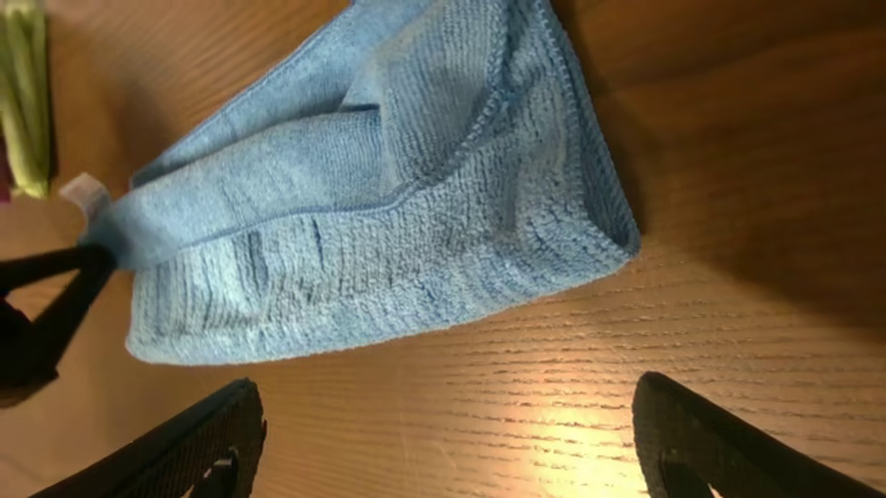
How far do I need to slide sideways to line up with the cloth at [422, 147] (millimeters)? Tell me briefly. Close to 5 millimetres to the left.
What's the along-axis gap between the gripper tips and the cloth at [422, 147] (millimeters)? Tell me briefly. Close to 66 millimetres.
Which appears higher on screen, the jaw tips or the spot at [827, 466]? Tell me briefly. In the picture, the jaw tips appear higher than the spot at [827, 466].
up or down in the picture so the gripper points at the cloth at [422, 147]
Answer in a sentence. Move the hand up.
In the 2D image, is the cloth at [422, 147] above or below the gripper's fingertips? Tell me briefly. The cloth at [422, 147] appears above the gripper's fingertips in the 2D image.
